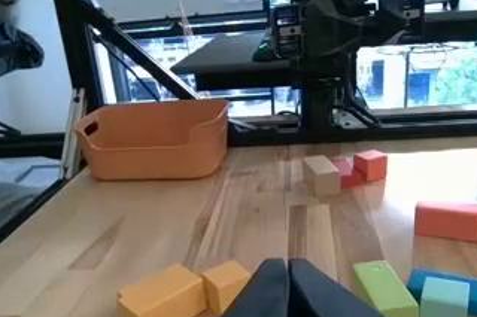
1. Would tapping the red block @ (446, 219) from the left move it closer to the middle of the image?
no
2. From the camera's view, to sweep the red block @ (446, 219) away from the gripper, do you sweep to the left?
no
